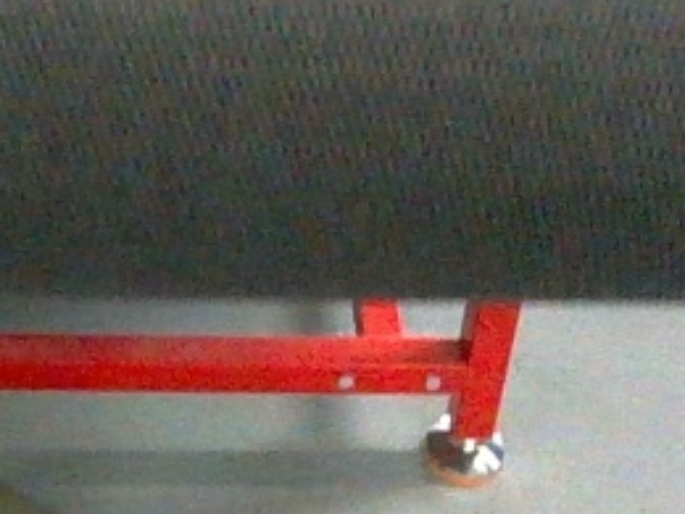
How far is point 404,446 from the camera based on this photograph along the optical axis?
3.749 ft

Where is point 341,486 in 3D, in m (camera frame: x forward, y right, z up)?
(1.094, -0.005, -0.228)

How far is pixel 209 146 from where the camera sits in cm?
14.1

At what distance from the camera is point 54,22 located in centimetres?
13.5

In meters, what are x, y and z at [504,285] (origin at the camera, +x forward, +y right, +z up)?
(0.163, 0.024, -0.004)

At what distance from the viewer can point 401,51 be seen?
14.1cm

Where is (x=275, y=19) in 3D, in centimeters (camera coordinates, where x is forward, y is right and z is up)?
(13.8, -0.9, 3.2)

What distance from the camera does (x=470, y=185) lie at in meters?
0.147

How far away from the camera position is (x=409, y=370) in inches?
40.33

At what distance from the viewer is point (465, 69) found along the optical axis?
0.142 m

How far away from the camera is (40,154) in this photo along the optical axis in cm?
13.9

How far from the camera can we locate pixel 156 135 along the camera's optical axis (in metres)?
0.140
